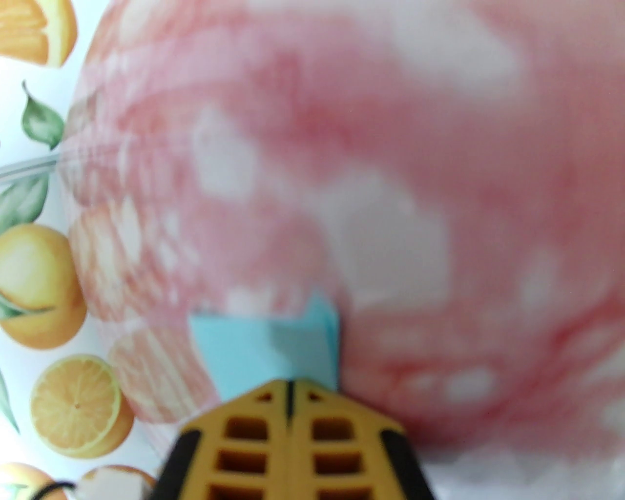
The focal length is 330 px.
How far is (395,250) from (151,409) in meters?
0.35

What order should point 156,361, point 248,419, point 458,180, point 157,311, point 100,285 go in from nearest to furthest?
point 458,180 → point 248,419 → point 157,311 → point 156,361 → point 100,285

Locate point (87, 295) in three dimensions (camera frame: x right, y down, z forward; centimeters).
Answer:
(-30.7, 8.3, 40.2)

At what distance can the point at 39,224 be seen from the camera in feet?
1.74

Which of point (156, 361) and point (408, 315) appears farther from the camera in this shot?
point (156, 361)

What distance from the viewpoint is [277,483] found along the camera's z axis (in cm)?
4.6

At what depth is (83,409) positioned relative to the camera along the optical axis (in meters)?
0.55

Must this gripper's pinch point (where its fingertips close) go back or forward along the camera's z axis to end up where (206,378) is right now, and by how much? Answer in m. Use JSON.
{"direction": "forward", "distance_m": 0.053}

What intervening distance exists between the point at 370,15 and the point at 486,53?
2.4 centimetres

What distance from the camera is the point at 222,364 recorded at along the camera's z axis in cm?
12.3

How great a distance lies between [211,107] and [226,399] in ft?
0.39

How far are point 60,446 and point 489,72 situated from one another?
91.5 centimetres

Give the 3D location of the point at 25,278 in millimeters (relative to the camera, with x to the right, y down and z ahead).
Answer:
(-579, 83, 500)

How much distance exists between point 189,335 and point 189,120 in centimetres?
9.5

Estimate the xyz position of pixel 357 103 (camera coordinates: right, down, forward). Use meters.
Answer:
(0.012, -0.026, 0.058)

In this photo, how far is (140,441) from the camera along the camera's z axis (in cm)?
64.2

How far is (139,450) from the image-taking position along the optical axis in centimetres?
63.1

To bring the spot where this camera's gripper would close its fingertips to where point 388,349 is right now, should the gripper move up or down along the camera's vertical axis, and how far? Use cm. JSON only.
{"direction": "up", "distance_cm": 2.5}

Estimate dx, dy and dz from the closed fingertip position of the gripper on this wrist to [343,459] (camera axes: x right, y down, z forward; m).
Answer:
(0.009, 0.000, -0.031)

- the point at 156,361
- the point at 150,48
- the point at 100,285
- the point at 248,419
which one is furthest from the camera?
the point at 100,285

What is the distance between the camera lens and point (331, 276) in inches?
2.88

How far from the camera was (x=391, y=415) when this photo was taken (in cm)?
7.0

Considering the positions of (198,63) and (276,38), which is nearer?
(276,38)

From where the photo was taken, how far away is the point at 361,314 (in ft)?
0.23

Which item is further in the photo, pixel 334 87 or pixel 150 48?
pixel 150 48

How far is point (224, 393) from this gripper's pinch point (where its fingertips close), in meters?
0.06
